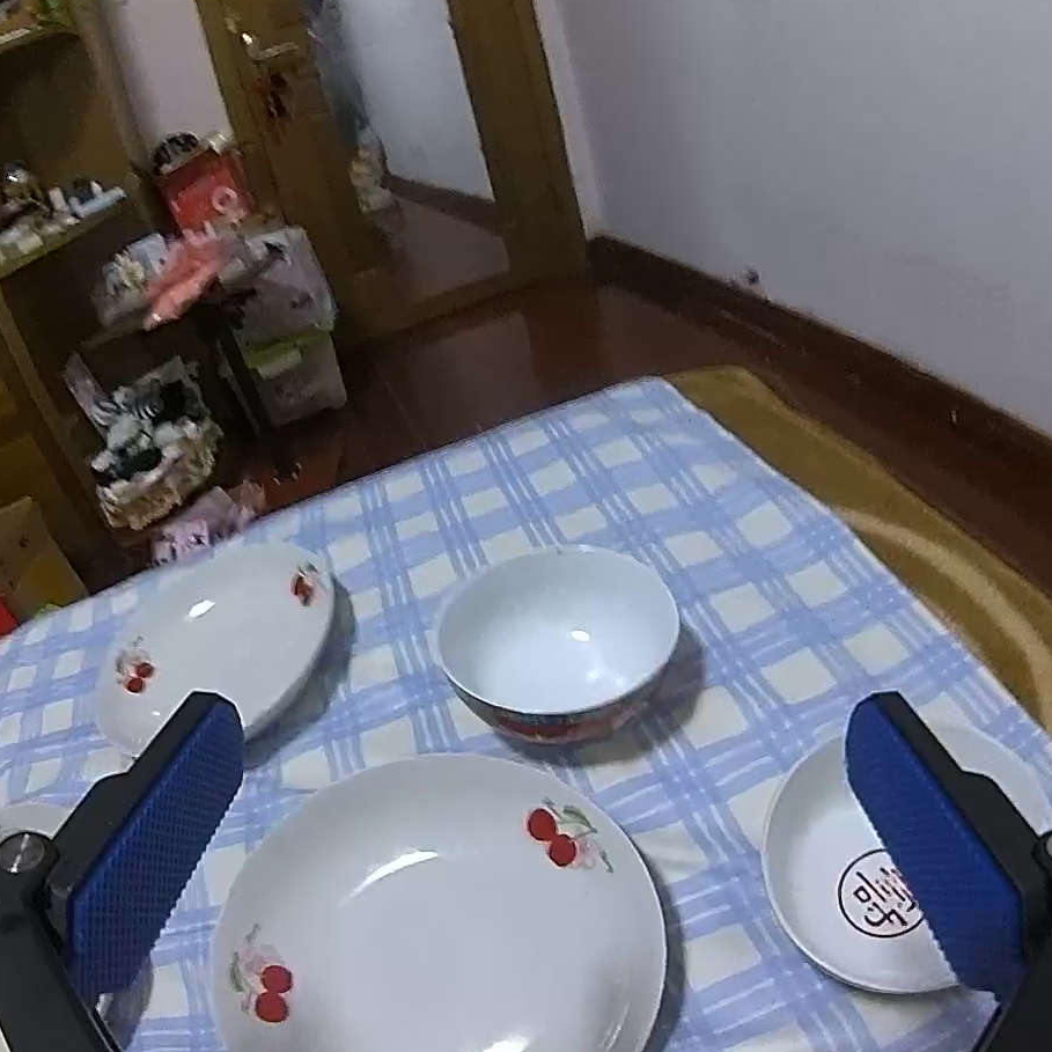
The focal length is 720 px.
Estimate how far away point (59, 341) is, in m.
1.284
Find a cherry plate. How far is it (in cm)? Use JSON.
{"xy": [446, 953], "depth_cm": 24.9}
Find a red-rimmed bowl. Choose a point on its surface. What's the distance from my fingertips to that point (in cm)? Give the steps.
Where the fingertips would meet: at (553, 688), depth: about 12.9 cm
Red-rimmed bowl: at (561, 652), depth: about 36.8 cm
Forward = object depth - fingertip depth = 36.8 - 12.9 = 23.9 cm
Right of the fingertips: about 0.7 cm
Down from the fingertips: about 4.7 cm
Straight-line distance = sqrt(forward^2 + right^2 + down^2) = sqrt(23.9^2 + 0.7^2 + 4.7^2) = 24.4 cm
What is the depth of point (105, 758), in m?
0.373
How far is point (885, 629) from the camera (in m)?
0.348
